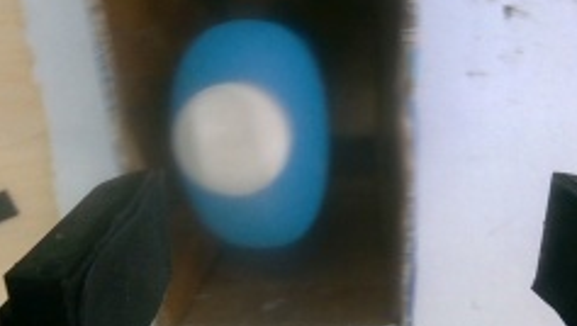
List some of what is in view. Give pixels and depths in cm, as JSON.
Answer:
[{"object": "blurred bottle", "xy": [249, 149], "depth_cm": 14.7}]

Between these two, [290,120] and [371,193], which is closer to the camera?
[290,120]

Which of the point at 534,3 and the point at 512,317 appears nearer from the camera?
the point at 534,3

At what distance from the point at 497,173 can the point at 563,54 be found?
8.3 cm

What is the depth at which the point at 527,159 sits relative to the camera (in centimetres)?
33.7

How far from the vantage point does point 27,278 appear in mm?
65

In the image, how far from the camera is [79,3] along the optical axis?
0.341 meters

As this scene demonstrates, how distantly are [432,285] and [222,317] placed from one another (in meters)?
0.193

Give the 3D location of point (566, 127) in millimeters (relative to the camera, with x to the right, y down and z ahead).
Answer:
(176, -22, 330)

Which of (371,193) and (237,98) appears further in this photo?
(371,193)

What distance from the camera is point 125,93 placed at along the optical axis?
184mm

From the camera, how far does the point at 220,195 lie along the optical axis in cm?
15.8

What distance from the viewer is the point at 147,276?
89 mm

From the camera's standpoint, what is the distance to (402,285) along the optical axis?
0.185 metres

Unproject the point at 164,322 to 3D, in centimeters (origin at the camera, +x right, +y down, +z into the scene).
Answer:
(-4.8, 6.2, 20.5)

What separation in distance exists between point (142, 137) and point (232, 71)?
2.19 inches

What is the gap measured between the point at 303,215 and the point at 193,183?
1.69 inches

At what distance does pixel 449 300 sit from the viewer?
365 millimetres
